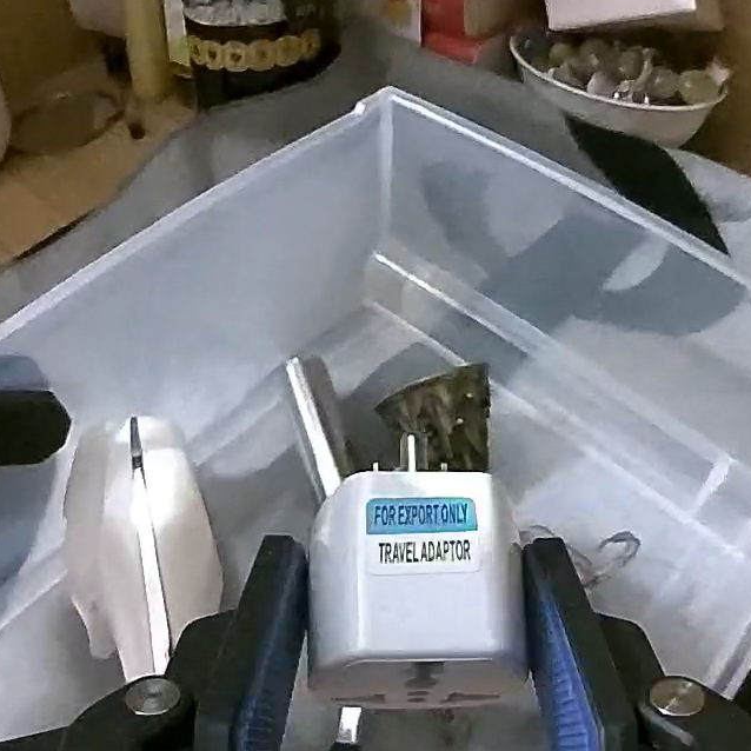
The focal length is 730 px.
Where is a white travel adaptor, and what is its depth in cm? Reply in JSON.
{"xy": [416, 583], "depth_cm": 9.9}
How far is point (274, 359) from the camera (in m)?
0.236
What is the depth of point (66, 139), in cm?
35.8
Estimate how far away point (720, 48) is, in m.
0.327
